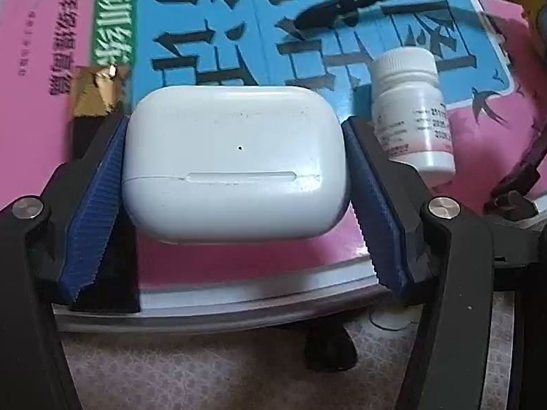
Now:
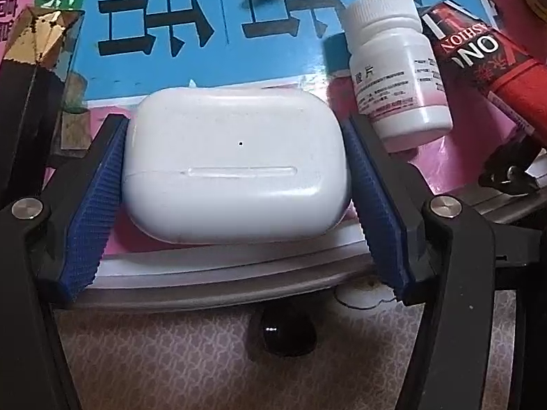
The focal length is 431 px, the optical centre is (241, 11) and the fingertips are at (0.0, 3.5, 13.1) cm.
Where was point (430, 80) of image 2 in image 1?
[438, 128]
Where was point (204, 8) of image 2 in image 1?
[250, 66]
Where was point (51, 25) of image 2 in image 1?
[110, 80]
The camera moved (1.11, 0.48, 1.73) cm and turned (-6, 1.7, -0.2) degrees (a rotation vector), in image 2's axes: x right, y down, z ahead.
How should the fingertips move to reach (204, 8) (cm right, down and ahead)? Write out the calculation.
Same point in image 1: (250, 66)
Lens distortion: small
Corrected for the turn = (250, 66) rotated by (6, -1.7, 0.2) degrees = (237, 21)
Parallax in x = 237 - 204 = 33 px
Pixels from centre = 237 - 241 = -4 px
Depth = (focal length · move right - pixels from centre · move ahead) / parallax = (431 · 1.11 - (-4) · 1.73) / 33 = (478.41 - (-6.92)) / 33 = 485.33 / 33 = 14.7 cm
Right of the camera = (x - centre x) · depth / focal length = (204 - 241) · 14.7 / 431 = -1.3 cm
Down from the camera = (y - centre y) · depth / focal length = (8 - 11) · 14.7 / 431 = -0.1 cm
From the fingertips = (right, down, depth) - fingertips = (-1.3, -0.1, 14.7) - (0.0, 3.5, 13.1) = (-1.3, -3.6, 1.6) cm
Between the fingers? no
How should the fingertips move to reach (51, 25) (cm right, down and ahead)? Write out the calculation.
Same point in image 1: (110, 80)
Lens distortion: too large to triangulate
Depth by eye ≈ 12.2 cm
Right of the camera ≈ -5.8 cm
Down from the camera ≈ 0.4 cm
From the fingertips = (right, down, depth) - fingertips = (-5.8, 0.4, 12.2) - (0.0, 3.5, 13.1) = (-5.8, -3.1, -0.9) cm
Between the fingers? no
